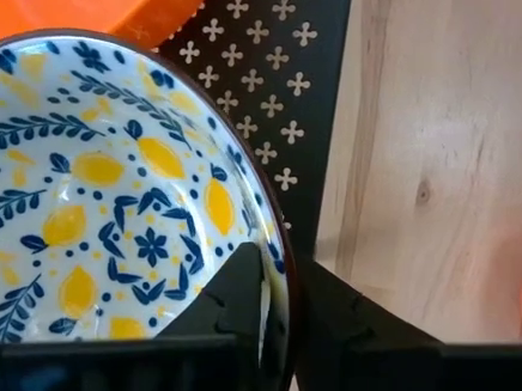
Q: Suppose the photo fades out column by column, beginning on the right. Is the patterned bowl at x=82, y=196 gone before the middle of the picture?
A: No.
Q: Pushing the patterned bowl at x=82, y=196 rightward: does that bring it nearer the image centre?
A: Yes.
